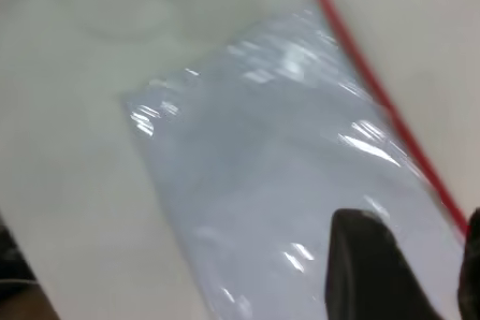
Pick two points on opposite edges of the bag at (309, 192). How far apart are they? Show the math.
True size ~ 22.3 cm
Edges: (187, 258), (401, 144)
Size in the image = sqrt((401 - 187)**2 + (258 - 144)**2) = 242 px
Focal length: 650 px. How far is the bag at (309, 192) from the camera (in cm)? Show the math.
Depth = focal length * true size / size in the image = 650 * 22.3 / 242 = 59.9 cm
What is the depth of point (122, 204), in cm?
63.3
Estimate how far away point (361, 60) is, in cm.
64.1
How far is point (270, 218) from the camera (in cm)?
60.0
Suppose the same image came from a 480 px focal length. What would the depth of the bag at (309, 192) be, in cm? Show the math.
Depth = focal length * true size / size in the image = 480 * 22.3 / 242 = 44.2 cm
